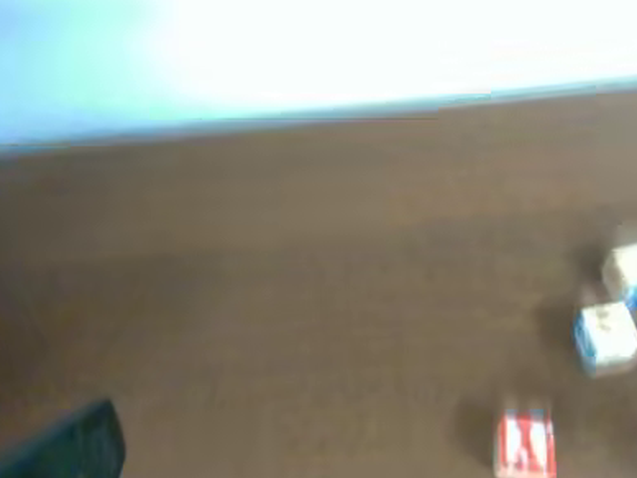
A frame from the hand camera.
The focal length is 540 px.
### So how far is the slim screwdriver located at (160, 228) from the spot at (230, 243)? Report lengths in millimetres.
no slim screwdriver in this image

### Answer this for the image: the spot at (68, 171) closer to the camera than the red-faced cube?
no

